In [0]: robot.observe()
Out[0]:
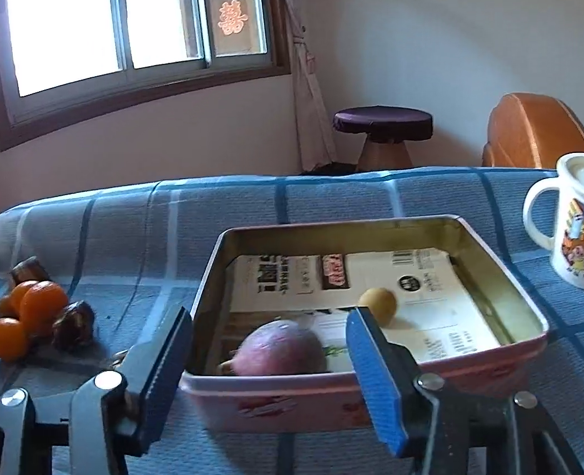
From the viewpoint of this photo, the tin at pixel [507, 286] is 193mm away.
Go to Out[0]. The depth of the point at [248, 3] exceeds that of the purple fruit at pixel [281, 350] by 1636mm.
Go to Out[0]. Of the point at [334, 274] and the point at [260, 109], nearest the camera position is the point at [334, 274].
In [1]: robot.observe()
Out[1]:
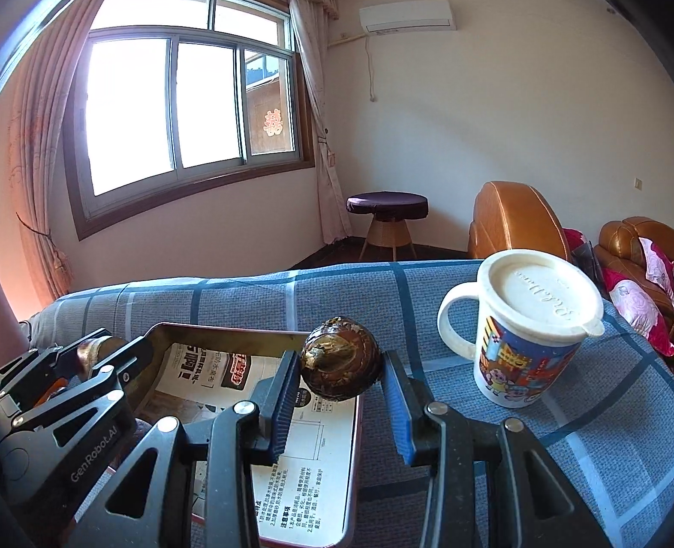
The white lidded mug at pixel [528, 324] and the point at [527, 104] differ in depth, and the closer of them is the white lidded mug at pixel [528, 324].
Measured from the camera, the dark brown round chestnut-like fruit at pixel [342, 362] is 107mm away.
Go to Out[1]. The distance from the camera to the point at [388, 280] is 244mm.
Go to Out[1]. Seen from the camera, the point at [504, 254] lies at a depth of 173mm.
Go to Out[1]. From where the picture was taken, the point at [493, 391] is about 160mm away.
